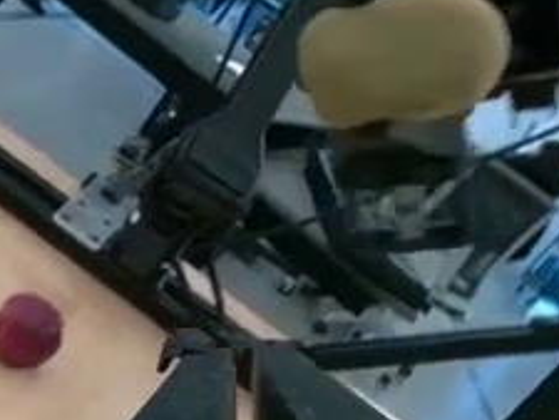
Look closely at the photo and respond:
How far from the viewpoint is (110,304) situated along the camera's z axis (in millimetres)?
673

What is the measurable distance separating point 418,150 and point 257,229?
75.0cm

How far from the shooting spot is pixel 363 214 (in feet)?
1.251

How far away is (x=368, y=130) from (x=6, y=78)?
3.377 metres

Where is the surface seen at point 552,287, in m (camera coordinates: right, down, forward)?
(1.504, 0.434, 4.744)

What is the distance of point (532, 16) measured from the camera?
0.369 metres

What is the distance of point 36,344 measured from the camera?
49.7 centimetres

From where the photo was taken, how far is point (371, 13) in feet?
0.955

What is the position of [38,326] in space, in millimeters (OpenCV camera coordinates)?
(-154, 75, 498)

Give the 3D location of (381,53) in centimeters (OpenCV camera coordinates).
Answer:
(3.4, -5.4, 28.9)

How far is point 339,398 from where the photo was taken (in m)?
0.087

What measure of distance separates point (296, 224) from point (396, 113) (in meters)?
0.770

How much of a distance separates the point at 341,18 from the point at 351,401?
224 millimetres

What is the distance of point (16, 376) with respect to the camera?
0.497 meters

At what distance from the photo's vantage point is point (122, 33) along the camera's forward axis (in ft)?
3.699

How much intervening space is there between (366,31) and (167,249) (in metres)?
0.456

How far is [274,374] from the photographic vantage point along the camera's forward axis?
0.095m

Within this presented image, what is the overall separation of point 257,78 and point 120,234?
187mm
